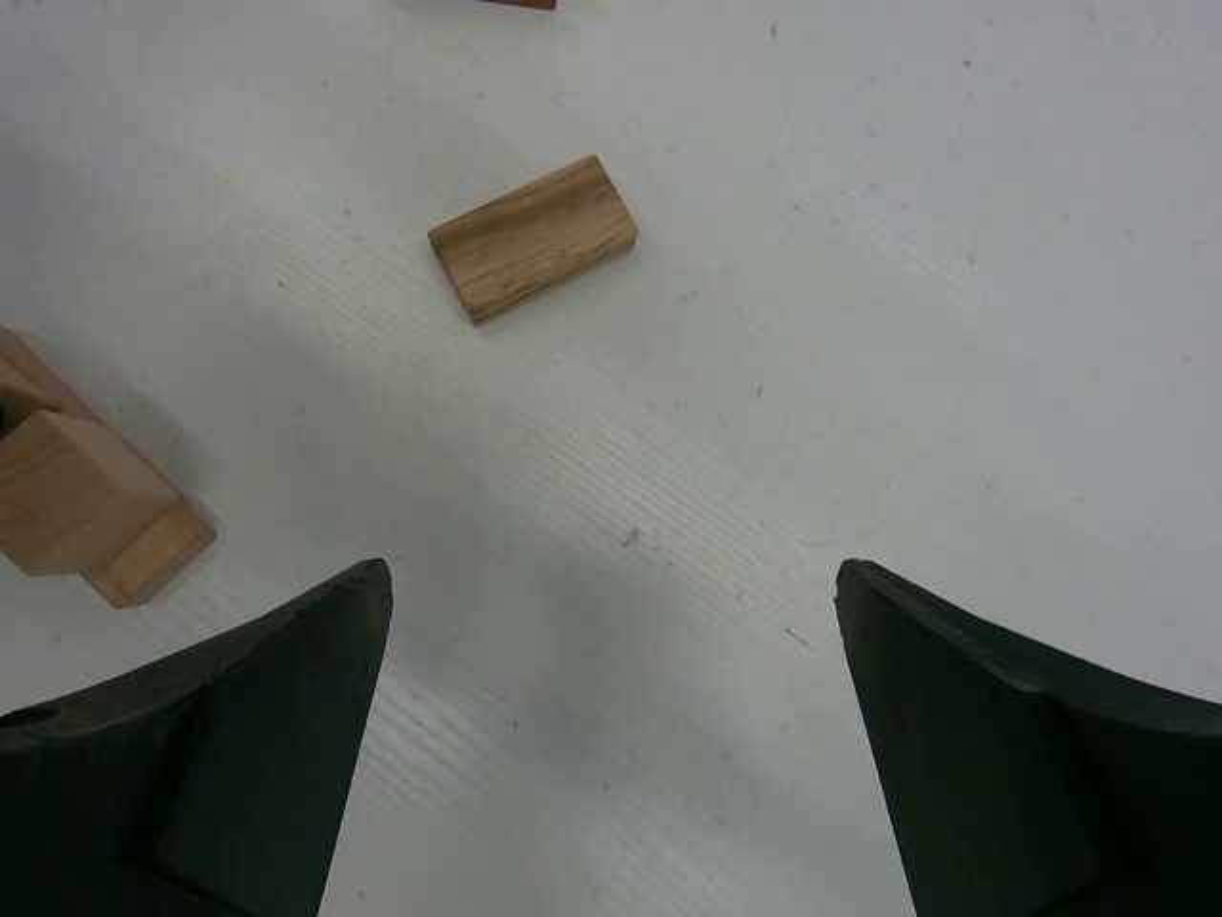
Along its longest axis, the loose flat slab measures 2.3 in.
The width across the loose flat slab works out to 1.3 in.
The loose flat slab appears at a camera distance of 9.2 in.
